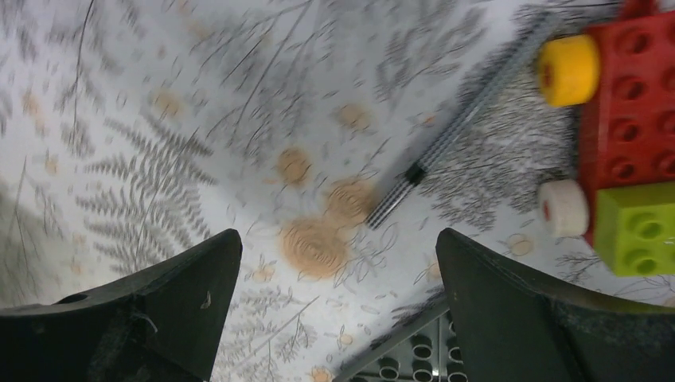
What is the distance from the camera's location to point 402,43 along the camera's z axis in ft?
0.53

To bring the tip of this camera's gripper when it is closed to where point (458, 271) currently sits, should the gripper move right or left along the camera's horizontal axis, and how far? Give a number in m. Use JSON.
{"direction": "right", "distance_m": 0.043}

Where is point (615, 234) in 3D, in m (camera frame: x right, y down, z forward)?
(0.108, 0.015, 0.133)

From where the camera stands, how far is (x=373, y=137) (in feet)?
0.60

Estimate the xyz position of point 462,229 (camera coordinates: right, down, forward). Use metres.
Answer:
(0.068, 0.020, 0.194)

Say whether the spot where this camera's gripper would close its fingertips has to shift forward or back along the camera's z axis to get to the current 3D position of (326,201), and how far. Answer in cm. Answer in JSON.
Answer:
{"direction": "forward", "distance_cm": 5.3}

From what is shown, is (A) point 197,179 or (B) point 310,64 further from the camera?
(A) point 197,179

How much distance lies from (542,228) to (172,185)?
8.68 inches

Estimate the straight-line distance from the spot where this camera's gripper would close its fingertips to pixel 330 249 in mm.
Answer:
69

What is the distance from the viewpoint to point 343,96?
176 mm

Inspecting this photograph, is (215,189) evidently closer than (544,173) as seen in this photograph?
No

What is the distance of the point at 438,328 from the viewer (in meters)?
0.22

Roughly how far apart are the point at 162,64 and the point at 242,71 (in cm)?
4.7

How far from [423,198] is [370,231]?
0.123 ft

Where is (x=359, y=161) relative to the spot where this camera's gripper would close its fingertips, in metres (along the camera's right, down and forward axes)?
(0.011, -0.036, 0.039)

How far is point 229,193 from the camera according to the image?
213 millimetres

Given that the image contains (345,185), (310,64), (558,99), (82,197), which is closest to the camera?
(558,99)

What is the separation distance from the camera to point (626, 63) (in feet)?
0.40

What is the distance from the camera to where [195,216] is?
22.6 centimetres

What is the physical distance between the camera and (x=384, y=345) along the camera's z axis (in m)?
0.23

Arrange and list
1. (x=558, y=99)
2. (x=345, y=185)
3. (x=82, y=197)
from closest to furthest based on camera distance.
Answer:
(x=558, y=99) → (x=345, y=185) → (x=82, y=197)

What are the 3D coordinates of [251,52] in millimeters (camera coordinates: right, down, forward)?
(-45, -73, 175)

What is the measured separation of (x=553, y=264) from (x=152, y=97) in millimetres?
247

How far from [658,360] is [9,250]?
38.8 cm

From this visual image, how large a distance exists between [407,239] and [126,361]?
157 mm

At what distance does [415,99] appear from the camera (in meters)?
0.17

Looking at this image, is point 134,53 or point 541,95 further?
point 134,53
